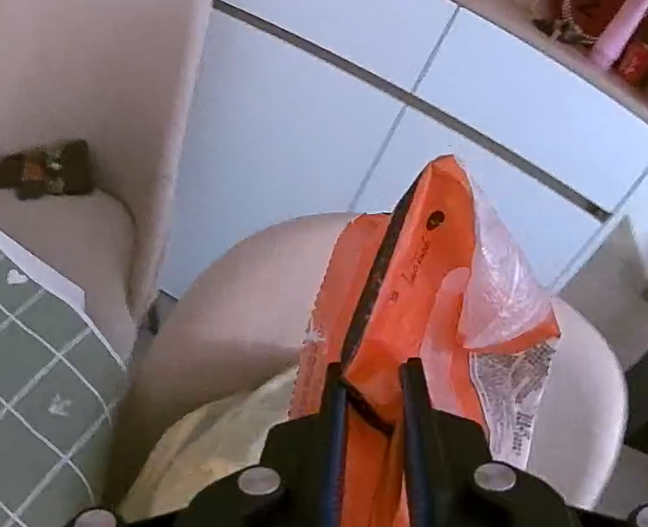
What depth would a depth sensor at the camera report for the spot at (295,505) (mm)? 74 millimetres
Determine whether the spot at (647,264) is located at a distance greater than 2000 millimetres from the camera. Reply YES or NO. YES
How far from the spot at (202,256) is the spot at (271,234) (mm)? 893 millimetres
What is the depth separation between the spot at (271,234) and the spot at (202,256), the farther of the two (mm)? 859 millimetres
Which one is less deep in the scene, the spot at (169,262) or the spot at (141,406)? The spot at (141,406)
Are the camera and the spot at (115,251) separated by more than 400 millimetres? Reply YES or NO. YES
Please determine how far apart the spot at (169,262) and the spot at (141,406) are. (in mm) 922 millimetres
